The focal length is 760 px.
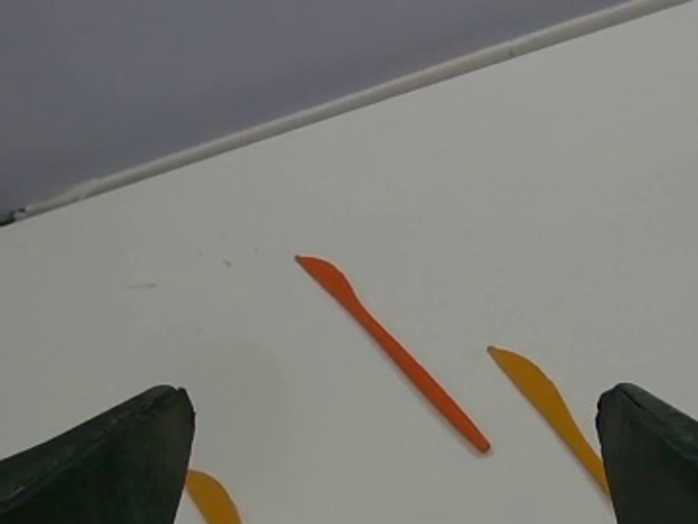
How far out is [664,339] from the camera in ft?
1.08

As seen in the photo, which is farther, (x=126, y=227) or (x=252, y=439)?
(x=126, y=227)

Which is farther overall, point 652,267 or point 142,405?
point 652,267

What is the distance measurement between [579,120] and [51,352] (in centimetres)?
35.3

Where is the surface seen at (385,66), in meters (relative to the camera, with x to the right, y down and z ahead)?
(0.030, -0.153, 0.608)

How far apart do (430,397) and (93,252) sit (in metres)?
0.29

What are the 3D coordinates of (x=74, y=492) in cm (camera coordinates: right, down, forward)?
(-3.7, 3.1, 10.4)

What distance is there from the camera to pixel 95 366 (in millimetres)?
437

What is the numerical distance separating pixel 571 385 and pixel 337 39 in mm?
361

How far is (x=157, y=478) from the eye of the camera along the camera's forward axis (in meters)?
0.14

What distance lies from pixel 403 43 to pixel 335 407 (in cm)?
34.1

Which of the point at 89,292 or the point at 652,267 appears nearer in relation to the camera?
the point at 652,267

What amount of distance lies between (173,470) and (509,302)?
0.26m

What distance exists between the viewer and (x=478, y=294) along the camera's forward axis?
1.271 feet

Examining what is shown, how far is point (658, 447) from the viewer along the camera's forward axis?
108 millimetres

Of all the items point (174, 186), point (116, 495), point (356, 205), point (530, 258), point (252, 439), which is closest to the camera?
point (116, 495)

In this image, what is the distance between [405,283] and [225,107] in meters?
0.27

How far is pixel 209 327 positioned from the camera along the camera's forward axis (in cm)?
43.3

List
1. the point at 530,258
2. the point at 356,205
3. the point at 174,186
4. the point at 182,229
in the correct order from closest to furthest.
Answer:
the point at 530,258 → the point at 356,205 → the point at 182,229 → the point at 174,186

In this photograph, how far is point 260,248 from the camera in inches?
18.74

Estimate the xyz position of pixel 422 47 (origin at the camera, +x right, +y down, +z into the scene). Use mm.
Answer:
(59, -168, 603)

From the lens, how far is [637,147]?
440mm

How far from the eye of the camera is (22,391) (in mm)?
439
